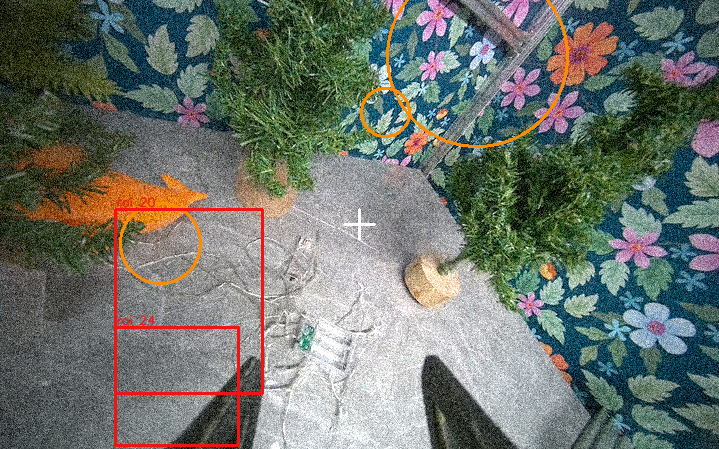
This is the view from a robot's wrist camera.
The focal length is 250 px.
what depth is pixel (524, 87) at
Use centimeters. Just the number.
65.9
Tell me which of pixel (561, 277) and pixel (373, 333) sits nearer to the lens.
pixel (373, 333)
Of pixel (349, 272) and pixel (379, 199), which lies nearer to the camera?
pixel (349, 272)
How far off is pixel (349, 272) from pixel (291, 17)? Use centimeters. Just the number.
34.7
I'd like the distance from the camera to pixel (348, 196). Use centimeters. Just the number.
59.3
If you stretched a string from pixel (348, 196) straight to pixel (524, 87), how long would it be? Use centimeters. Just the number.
54.4
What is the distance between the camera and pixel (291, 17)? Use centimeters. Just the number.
24.5
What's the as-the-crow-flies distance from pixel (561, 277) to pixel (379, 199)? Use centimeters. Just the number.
48.3
